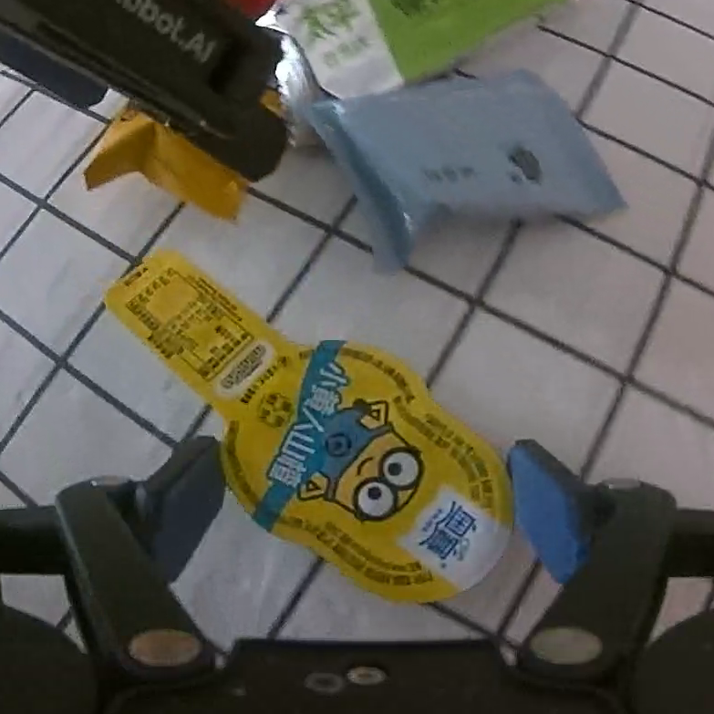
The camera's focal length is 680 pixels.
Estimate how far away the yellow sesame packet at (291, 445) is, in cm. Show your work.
Actual size ~ 4.2 cm
Edge pixels: (250, 514), (352, 343)
Apparent size = sqrt((352 - 250)**2 + (514 - 343)**2) = 199 px
Depth = focal length * actual size / apparent size = 680 * 4.2 / 199 = 14.4 cm
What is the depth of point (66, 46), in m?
0.093
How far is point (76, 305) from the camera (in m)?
0.193
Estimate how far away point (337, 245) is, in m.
0.198
